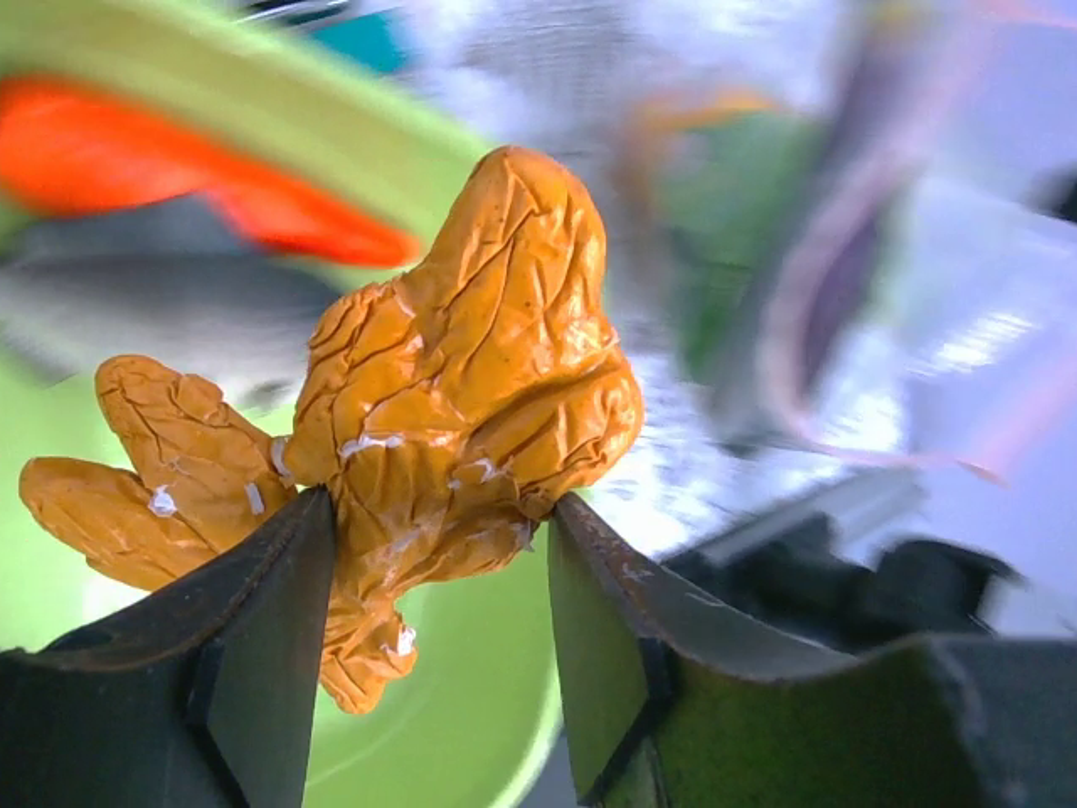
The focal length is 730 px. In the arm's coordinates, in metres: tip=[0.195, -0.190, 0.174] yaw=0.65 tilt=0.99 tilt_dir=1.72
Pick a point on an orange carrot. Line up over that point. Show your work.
Orange carrot: pixel (81, 152)
Spot straight below the gripper: (438, 502)
Gap right in the picture ~ -0.044 m
Gap up in the picture ~ 0.095 m
Picture right, in the arm's axes = (cos(yaw), sin(yaw)) = (cos(0.65), sin(0.65)) = (0.796, 0.605)
Picture up, in the arm's axes = (-sin(yaw), cos(yaw)) = (-0.605, 0.796)
Move = gap right * picture right + gap up * picture up = -0.044 * (0.796, 0.605) + 0.095 * (-0.605, 0.796) = (-0.092, 0.049) m
Target = tip + move = (0.195, -0.190) + (-0.092, 0.049) = (0.103, -0.141) m
Distance to move = sqrt((-0.092)**2 + 0.049**2) = 0.104 m
Already lined up (within 0.02 m)? 0.104 >= 0.02, so no
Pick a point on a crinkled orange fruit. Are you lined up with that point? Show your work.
Crinkled orange fruit: pixel (473, 408)
Spot straight below the gripper: (438, 502)
Gap right in the picture ~ -0.006 m, ignoring height (the point only appears right of the landing spot because of the viewpoint)
Gap up in the picture ~ 0.021 m
Picture right, in the arm's axes = (cos(yaw), sin(yaw)) = (cos(0.65), sin(0.65)) = (0.796, 0.605)
Picture up, in the arm's axes = (-sin(yaw), cos(yaw)) = (-0.605, 0.796)
Move = gap right * picture right + gap up * picture up = -0.006 * (0.796, 0.605) + 0.021 * (-0.605, 0.796) = (-0.017, 0.013) m
Target = tip + move = (0.195, -0.190) + (-0.017, 0.013) = (0.178, -0.177) m
Distance to move = sqrt((-0.017)**2 + 0.013**2) = 0.021 m
Lined up (within 0.02 m)? 0.021 >= 0.02, so no
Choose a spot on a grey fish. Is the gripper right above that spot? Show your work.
Grey fish: pixel (132, 281)
Spot straight below the gripper: (438, 502)
Gap right in the picture ~ -0.028 m
Gap up in the picture ~ 0.058 m
Picture right, in the arm's axes = (cos(yaw), sin(yaw)) = (cos(0.65), sin(0.65)) = (0.796, 0.605)
Picture up, in the arm's axes = (-sin(yaw), cos(yaw)) = (-0.605, 0.796)
Move = gap right * picture right + gap up * picture up = -0.028 * (0.796, 0.605) + 0.058 * (-0.605, 0.796) = (-0.057, 0.029) m
Target = tip + move = (0.195, -0.190) + (-0.057, 0.029) = (0.138, -0.161) m
Distance to move = sqrt((-0.057)**2 + 0.029**2) = 0.064 m
Lined up (within 0.02 m)? 0.064 >= 0.02, so no
